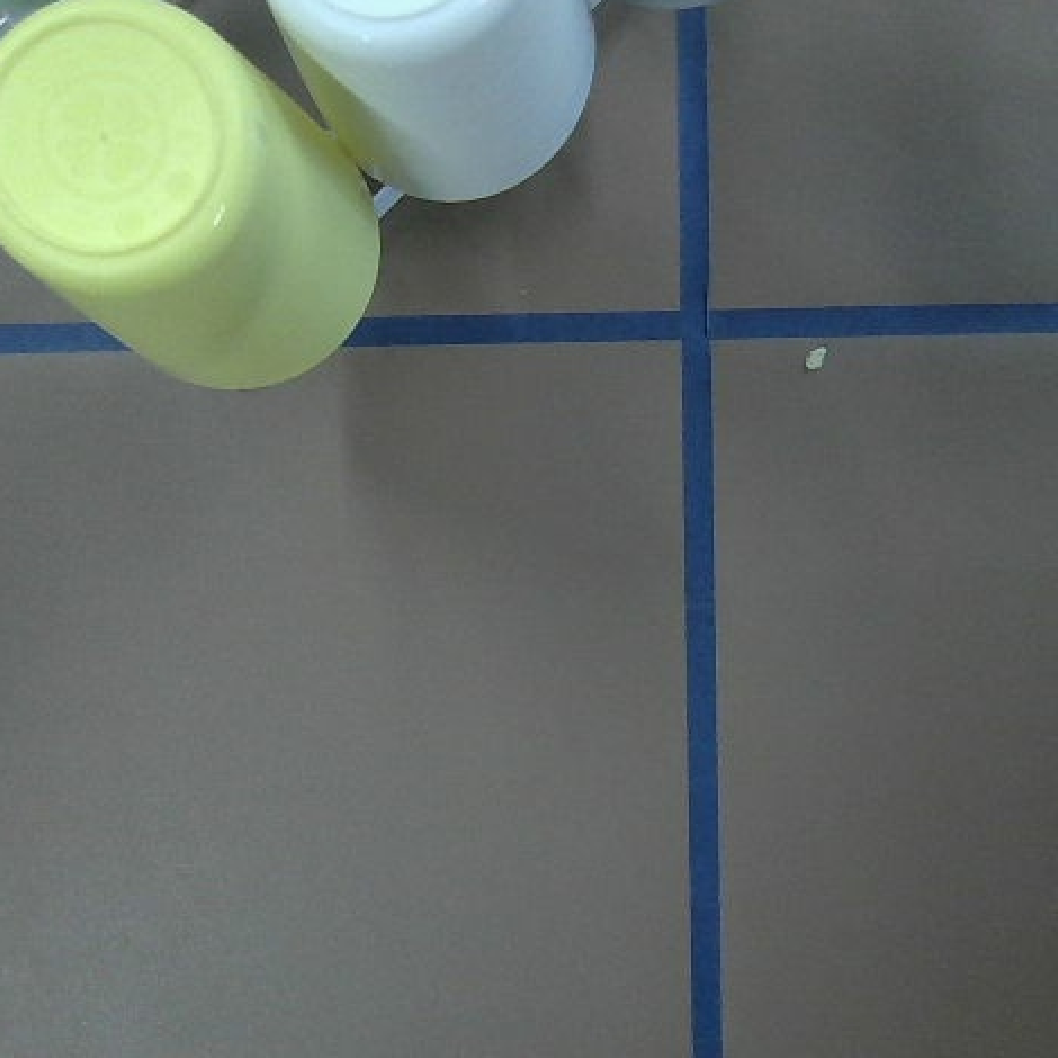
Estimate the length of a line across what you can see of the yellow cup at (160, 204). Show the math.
Real size ≈ 5.7 cm
Endpoints: (78, 308), (263, 77)
Size in pixels = √((263 - 78)² + (308 - 77)²) = 296 px
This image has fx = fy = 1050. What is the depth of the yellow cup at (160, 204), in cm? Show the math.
Distance = focal length × real size / size in pixels = 1050 × 5.7 / 296 = 20.2 cm
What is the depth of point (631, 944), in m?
0.347
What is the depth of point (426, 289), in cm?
34.8
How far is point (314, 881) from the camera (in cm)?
35.0
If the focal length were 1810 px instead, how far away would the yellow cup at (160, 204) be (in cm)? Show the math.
Distance = focal length × real size / size in pixels = 1810 × 5.7 / 296 = 34.9 cm
